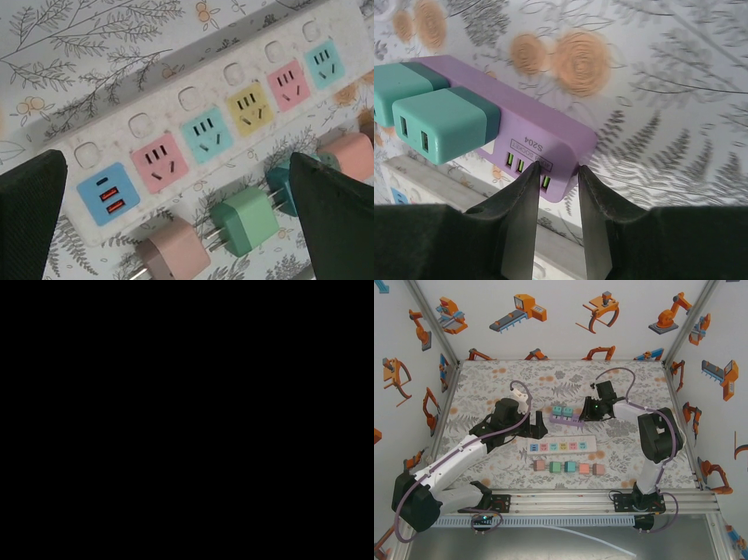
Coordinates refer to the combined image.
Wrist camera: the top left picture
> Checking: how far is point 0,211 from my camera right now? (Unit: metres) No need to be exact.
~0.09 m
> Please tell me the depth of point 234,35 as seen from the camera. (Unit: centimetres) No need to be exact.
~31 cm
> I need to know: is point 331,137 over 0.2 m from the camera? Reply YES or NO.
YES
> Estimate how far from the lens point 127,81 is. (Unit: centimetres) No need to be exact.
~28 cm
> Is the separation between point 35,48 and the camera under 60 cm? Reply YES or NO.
YES
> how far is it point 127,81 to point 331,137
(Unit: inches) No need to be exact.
~8 in
